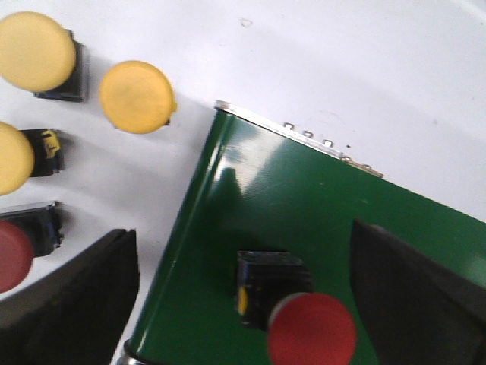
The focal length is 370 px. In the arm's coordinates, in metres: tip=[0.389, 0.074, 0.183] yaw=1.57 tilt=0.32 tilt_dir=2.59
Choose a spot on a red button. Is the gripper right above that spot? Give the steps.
Red button: at (16, 247)
Going straight down, the gripper lands at: (242, 273)
Gap right in the picture ≈ -0.097 m
Gap up in the picture ≈ -0.017 m (measured in the arm's xy plane; from this camera angle, the point appears above the landing spot)
Picture right, in the arm's axes = (cos(yaw), sin(yaw)) = (cos(1.57), sin(1.57)) = (0.001, 1.000)
Picture up, in the arm's axes = (-sin(yaw), cos(yaw)) = (-1.000, 0.001)
Move = gap right × picture right + gap up × picture up = -0.097 × (0.001, 1.000) + (-0.017) × (-1.000, 0.001) = (0.017, -0.097) m
Goal = tip + move = (0.389, 0.074) + (0.017, -0.097) = (0.406, -0.023) m
Distance to move = √(0.017² + (-0.097)²) = 0.098 m
Lined up (within 0.02 m)? 0.098 ≥ 0.02, so no
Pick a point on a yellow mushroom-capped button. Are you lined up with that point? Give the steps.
Yellow mushroom-capped button: at (17, 152)
Going straight down, the gripper lands at: (242, 273)
Gap right in the picture ≈ -0.096 m
Gap up in the picture ≈ 0.030 m
Picture right, in the arm's axes = (cos(yaw), sin(yaw)) = (cos(1.57), sin(1.57)) = (0.001, 1.000)
Picture up, in the arm's axes = (-sin(yaw), cos(yaw)) = (-1.000, 0.001)
Move = gap right × picture right + gap up × picture up = -0.096 × (0.001, 1.000) + 0.030 × (-1.000, 0.001) = (-0.030, -0.096) m
Goal = tip + move = (0.389, 0.074) + (-0.030, -0.096) = (0.359, -0.022) m
Distance to move = √((-0.030)² + (-0.096)²) = 0.101 m
Lined up (within 0.02 m)? 0.101 ≥ 0.02, so no
